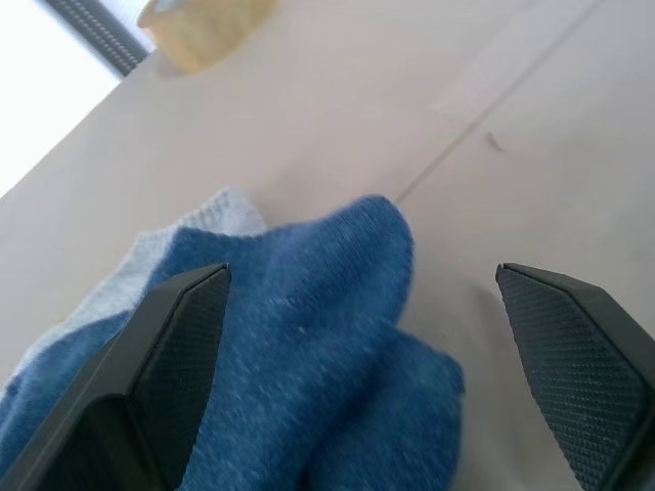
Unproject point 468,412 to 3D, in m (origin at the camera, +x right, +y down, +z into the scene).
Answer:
(0.032, 0.039, 0.093)

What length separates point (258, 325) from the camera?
110mm

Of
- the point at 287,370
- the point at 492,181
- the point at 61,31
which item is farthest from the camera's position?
the point at 61,31

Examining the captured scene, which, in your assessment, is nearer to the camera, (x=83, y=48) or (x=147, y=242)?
(x=147, y=242)

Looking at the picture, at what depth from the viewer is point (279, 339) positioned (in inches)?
4.13

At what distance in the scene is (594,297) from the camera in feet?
0.240

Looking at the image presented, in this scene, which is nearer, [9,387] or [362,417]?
[362,417]

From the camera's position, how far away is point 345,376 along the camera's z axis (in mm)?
93

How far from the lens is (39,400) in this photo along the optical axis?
13.1cm

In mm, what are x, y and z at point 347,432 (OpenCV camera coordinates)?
(4, 43, 92)

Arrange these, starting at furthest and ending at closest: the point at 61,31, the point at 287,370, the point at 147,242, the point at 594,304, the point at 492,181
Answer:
1. the point at 61,31
2. the point at 147,242
3. the point at 492,181
4. the point at 287,370
5. the point at 594,304

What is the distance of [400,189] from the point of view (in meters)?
0.154

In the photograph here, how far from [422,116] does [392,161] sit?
2.5cm

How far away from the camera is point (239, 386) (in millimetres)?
100

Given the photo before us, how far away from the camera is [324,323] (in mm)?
104

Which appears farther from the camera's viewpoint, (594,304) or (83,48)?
(83,48)

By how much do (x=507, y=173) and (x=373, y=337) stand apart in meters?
0.075

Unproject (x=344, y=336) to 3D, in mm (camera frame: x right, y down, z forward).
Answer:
(4, 22, 100)

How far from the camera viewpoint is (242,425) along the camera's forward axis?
0.305ft

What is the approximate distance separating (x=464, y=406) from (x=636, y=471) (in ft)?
0.124

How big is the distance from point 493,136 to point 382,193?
0.148ft

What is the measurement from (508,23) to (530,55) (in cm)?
2.9

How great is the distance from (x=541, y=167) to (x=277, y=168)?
122 mm
